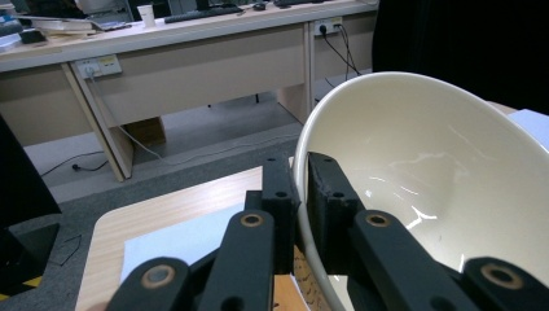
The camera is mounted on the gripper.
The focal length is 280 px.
farther from camera (the spot at pixel (16, 222) vs the spot at pixel (249, 87))	The spot at pixel (249, 87).
the spot at pixel (163, 226) observed depth	1.3 ft.
depth at the spot at pixel (109, 21)	14.0 ft.
range to the spot at pixel (105, 119)	4.7 ft.
